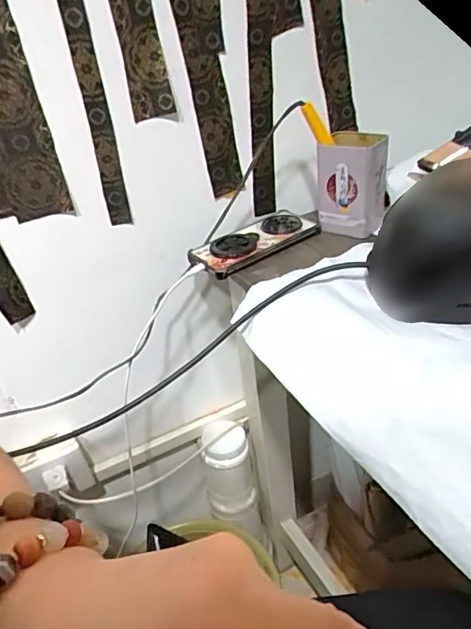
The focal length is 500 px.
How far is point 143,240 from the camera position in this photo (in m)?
0.65

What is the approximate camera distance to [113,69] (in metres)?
0.54

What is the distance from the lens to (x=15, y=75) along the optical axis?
50.6cm

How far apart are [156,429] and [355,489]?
0.34m

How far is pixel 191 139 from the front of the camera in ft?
2.02

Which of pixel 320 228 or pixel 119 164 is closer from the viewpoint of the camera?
pixel 119 164

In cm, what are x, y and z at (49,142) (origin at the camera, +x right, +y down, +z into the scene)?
(-20.3, -18.7, 54.8)

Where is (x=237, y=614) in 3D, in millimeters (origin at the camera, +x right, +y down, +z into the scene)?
(1, 96, 162)

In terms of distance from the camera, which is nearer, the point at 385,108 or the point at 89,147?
the point at 89,147

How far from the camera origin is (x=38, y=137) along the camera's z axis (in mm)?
539

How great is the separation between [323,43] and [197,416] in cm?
57.7

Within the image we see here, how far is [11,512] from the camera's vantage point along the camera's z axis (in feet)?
0.81

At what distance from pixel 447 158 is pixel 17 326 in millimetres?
521

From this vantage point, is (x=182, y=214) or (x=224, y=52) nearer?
(x=224, y=52)

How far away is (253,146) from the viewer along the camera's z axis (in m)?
0.66

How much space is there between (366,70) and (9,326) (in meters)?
0.56

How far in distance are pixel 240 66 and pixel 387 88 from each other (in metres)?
0.23

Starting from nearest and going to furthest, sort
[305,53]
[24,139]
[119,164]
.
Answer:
[24,139]
[119,164]
[305,53]

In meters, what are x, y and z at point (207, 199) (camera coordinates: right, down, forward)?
(-0.037, -0.151, 0.660)

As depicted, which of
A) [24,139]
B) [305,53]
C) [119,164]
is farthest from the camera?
[305,53]

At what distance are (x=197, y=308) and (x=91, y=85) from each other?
33.1 cm

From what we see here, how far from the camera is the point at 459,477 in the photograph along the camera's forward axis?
341 mm

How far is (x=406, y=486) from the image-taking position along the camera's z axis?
35.8 cm
